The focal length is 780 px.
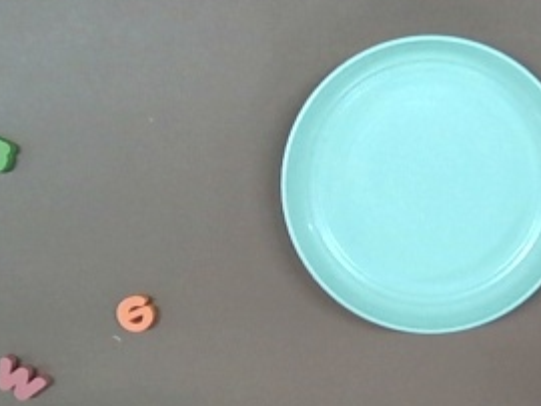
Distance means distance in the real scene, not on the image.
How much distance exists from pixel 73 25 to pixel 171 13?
6.7 cm

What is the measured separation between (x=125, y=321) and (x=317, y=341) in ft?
0.45

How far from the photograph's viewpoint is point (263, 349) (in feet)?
1.86

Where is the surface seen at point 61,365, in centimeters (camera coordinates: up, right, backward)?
(-12.0, -15.0, -59.8)

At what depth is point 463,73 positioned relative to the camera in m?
0.51

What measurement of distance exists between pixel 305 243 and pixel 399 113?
0.11 m

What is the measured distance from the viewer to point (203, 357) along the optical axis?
0.58m

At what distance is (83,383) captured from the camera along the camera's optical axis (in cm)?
59.7

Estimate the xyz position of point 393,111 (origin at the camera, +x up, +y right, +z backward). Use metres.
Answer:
(0.062, 0.084, -0.524)

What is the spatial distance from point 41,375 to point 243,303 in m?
0.16

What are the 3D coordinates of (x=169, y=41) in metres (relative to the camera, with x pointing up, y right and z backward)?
(0.108, -0.065, -0.552)

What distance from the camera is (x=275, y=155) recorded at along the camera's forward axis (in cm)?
54.8

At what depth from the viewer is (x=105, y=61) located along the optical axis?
562mm

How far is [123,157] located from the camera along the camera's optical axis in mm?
568

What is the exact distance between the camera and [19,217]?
588 mm

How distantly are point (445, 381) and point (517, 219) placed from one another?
130mm

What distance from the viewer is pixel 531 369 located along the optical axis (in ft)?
1.75

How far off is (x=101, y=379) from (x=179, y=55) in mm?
241
